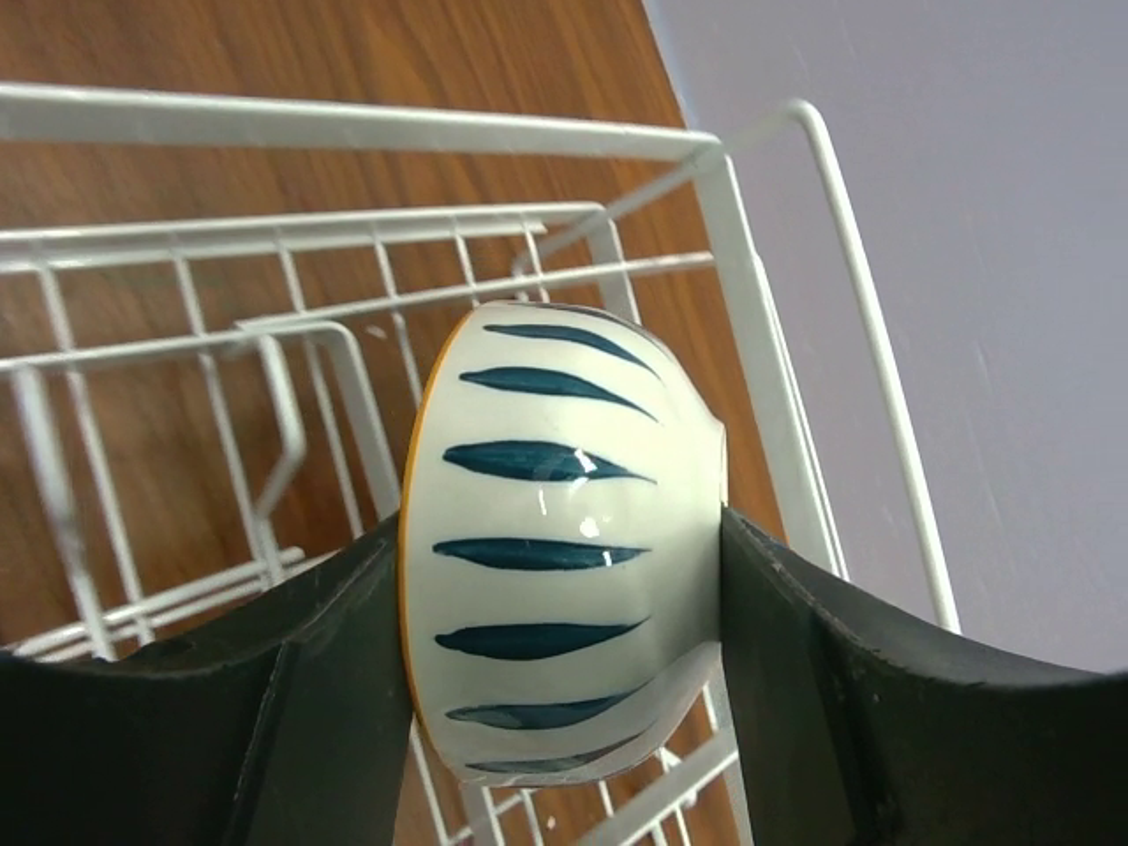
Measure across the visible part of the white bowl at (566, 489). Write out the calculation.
Physical size ≈ 9.3 cm
Edge pixels: (550, 784), (571, 306)
Size in pixels = sqrt((571 - 550)^2 + (784 - 306)^2) = 478 px
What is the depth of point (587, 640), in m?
0.116
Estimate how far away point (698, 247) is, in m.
0.352
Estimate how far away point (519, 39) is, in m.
0.299
